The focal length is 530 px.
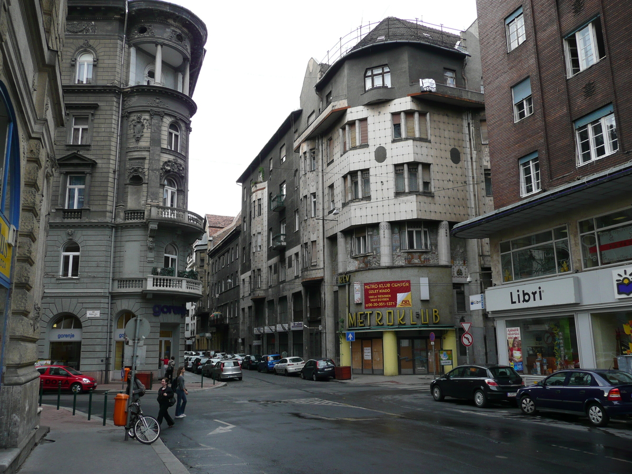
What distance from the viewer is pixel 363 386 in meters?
29.4

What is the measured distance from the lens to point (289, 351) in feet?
168

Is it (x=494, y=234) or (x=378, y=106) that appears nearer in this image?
(x=494, y=234)

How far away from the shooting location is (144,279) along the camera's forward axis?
32344 mm

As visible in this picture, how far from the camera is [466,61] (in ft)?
140

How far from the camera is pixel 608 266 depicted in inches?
763

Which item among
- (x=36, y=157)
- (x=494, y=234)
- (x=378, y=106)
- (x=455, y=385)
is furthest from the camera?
(x=378, y=106)

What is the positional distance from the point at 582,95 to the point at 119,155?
2641cm

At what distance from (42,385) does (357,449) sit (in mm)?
18508

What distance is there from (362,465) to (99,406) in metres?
14.1

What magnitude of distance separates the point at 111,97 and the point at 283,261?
25.7 meters

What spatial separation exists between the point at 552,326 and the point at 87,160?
27502 mm

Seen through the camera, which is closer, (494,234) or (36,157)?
(36,157)

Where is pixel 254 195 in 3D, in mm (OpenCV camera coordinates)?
(-7269, -4960, 62688)

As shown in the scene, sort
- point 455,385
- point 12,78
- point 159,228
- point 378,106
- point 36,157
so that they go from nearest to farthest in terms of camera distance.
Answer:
point 12,78 < point 36,157 < point 455,385 < point 159,228 < point 378,106

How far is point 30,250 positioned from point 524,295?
758 inches

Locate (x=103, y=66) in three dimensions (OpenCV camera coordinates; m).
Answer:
(-13.72, -11.00, 34.16)

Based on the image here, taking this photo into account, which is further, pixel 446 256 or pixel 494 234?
pixel 446 256

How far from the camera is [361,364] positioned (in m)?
38.7

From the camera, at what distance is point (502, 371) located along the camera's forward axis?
18656 millimetres

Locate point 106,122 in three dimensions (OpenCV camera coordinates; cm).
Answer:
(-1332, -725, 3366)

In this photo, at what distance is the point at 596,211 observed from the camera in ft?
65.4

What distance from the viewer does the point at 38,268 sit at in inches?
483
